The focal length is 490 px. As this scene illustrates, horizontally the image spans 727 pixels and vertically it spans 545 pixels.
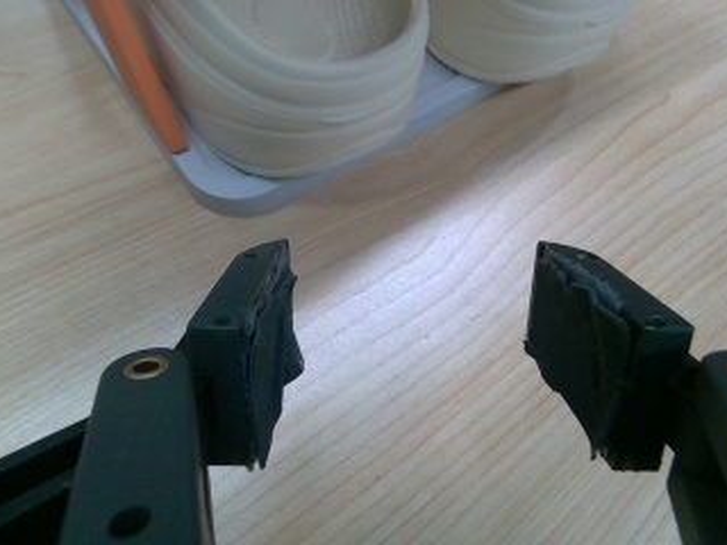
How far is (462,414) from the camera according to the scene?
165 mm

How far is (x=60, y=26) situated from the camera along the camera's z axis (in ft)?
0.71

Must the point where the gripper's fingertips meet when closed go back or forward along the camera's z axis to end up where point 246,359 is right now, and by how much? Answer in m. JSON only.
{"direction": "back", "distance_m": 0.038}

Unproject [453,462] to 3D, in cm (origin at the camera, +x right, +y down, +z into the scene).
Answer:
(2.9, 6.1, 15.8)

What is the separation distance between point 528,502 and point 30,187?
0.673 feet

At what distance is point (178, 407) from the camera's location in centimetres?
6.2

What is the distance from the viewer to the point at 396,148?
0.21 meters

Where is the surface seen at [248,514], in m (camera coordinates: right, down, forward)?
(-0.034, 0.071, 0.144)

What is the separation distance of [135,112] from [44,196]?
0.162ft

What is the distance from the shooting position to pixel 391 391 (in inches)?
6.51

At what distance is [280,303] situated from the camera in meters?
0.09

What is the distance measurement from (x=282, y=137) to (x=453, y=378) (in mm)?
98

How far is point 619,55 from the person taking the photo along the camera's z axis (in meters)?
0.26

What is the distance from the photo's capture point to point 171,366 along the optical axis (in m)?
0.07

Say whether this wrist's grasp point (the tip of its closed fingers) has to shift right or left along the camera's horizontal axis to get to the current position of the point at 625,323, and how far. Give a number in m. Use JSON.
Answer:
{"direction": "right", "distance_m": 0.030}

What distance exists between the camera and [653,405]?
2.95 inches

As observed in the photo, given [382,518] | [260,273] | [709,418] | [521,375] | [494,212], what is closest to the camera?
[709,418]

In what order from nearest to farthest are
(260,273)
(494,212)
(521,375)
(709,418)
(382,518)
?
(709,418), (260,273), (382,518), (521,375), (494,212)

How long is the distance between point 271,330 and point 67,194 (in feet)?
0.46

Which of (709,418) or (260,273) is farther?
(260,273)

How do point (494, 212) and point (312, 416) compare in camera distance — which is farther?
point (494, 212)

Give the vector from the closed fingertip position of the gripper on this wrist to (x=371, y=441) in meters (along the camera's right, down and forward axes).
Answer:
(-0.007, 0.052, 0.046)

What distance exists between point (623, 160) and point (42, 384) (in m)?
0.25

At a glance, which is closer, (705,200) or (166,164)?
(166,164)

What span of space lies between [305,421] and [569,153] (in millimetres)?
164

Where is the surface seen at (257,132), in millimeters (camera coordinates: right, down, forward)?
(-34, -45, 157)

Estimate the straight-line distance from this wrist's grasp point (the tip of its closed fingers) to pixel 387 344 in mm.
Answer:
65
